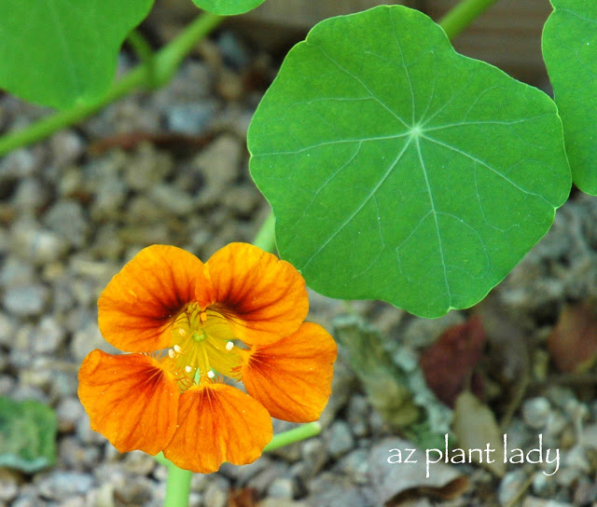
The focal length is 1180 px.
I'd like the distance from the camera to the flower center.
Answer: 24.3 centimetres.
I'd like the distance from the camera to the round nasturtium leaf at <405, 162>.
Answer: 24.6 centimetres.
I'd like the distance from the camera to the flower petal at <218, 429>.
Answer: 22.7 centimetres.
